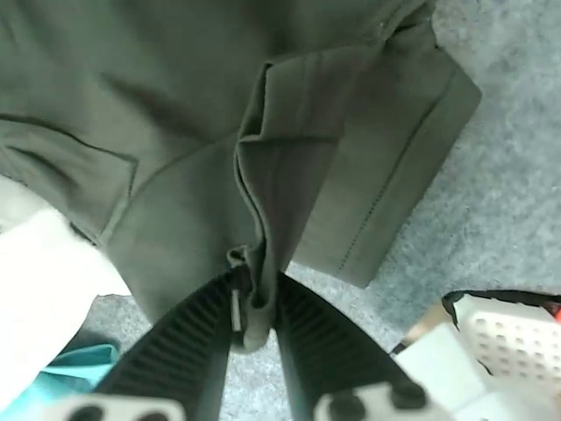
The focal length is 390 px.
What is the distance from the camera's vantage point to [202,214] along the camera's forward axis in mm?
184

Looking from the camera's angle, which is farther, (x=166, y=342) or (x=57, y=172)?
(x=57, y=172)

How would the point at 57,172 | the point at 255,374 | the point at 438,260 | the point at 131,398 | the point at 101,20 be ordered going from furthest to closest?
the point at 255,374, the point at 438,260, the point at 57,172, the point at 101,20, the point at 131,398

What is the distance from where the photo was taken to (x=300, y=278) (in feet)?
0.72

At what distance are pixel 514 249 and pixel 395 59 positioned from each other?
122 mm

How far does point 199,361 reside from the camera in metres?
0.09

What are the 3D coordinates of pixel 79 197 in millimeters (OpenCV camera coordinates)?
(-91, -6, 181)

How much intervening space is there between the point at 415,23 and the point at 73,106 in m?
0.15

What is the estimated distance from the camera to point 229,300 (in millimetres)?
115

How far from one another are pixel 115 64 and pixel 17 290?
107 mm

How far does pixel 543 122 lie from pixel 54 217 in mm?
230

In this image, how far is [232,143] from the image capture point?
17.6cm

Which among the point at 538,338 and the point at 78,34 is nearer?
the point at 78,34

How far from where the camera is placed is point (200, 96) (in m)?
0.17

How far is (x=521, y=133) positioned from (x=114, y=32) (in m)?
0.19

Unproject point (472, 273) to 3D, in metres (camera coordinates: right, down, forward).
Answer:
(0.107, 0.034, 0.220)

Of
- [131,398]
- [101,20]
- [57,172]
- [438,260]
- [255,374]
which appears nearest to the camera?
[131,398]

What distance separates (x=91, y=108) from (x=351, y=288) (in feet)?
0.52

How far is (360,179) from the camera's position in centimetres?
19.6

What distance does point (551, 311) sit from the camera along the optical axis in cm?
22.1

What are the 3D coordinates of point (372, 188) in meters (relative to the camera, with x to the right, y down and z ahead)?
(0.047, -0.011, 0.198)

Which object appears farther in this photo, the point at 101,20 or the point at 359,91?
the point at 359,91

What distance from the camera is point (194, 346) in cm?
9.5
